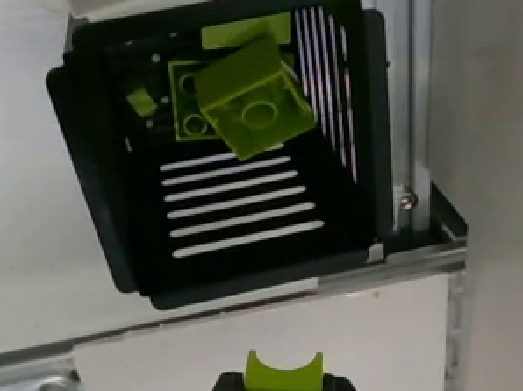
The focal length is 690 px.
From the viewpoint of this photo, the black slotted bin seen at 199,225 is 238 mm away.
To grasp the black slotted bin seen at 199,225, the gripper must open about 85 mm.
